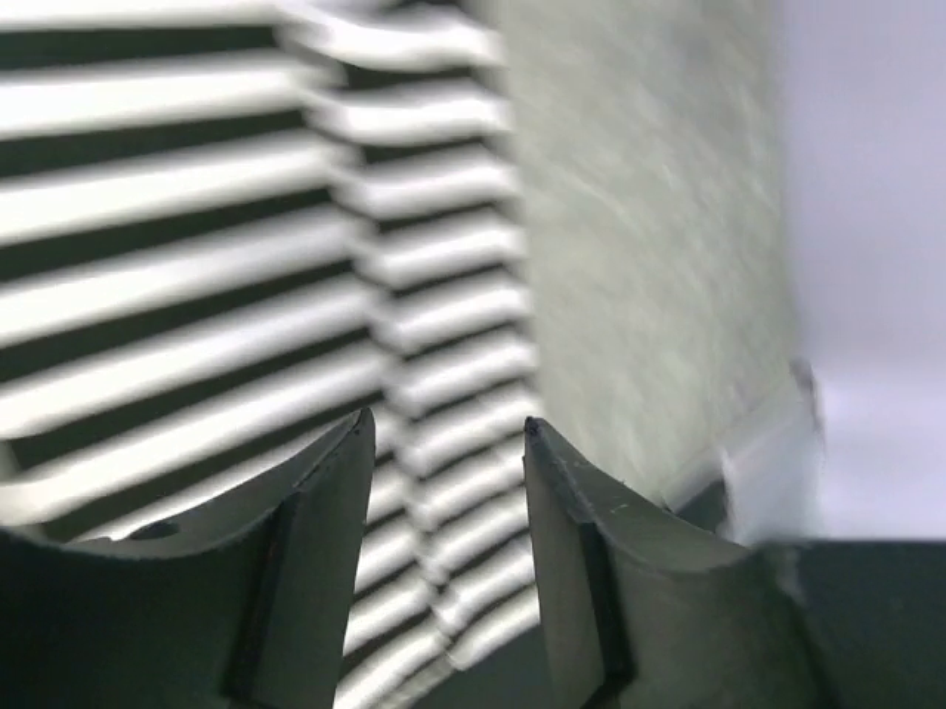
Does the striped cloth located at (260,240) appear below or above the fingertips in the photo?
Above
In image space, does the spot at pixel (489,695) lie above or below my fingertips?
Below
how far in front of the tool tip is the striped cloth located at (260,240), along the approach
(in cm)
14.6 centimeters
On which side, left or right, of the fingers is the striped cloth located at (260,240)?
Left
